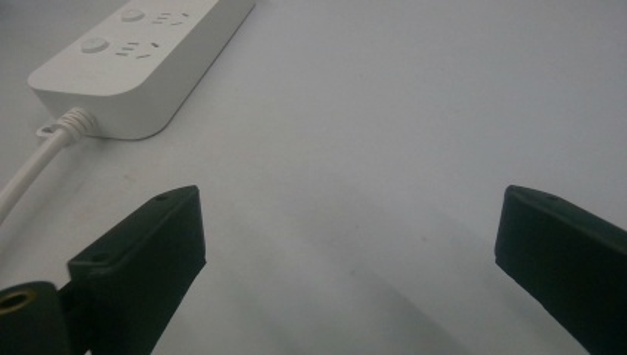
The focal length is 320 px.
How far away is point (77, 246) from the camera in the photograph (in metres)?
0.143

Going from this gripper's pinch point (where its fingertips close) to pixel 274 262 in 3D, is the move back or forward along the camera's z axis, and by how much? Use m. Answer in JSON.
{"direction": "forward", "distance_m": 0.024}

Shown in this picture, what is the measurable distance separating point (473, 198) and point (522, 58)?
0.150m

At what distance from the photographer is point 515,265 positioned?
8.4 centimetres

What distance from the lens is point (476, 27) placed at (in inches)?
10.67

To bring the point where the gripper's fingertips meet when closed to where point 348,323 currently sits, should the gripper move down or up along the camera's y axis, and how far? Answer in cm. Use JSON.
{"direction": "down", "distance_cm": 4.8}

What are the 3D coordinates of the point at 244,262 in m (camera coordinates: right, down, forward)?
(-0.029, 0.036, 0.137)

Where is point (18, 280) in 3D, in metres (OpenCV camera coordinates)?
(-0.122, 0.043, 0.132)

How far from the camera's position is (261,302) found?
0.412 feet

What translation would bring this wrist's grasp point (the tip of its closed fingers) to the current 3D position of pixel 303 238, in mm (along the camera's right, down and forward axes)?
(-13, 21, 31)

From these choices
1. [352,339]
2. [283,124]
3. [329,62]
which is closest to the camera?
[352,339]

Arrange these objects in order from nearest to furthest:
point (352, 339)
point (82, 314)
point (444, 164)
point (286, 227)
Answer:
point (82, 314) < point (352, 339) < point (286, 227) < point (444, 164)

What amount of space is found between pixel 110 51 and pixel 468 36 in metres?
0.262

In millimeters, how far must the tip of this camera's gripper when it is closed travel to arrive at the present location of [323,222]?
39

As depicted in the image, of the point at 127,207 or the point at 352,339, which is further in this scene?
the point at 127,207

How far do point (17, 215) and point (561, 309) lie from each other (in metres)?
0.216

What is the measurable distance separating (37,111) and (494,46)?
1.078 ft

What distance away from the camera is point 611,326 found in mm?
63

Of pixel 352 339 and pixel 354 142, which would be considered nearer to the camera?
pixel 352 339

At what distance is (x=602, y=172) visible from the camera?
0.165 m

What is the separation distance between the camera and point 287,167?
171 millimetres

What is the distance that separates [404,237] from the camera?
143 mm

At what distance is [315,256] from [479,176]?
9.5 centimetres

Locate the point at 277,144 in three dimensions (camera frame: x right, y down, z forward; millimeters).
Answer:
(-20, -19, 183)

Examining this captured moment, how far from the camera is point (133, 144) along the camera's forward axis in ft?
0.608

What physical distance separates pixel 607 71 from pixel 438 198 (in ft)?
0.596

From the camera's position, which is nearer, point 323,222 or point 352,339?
point 352,339
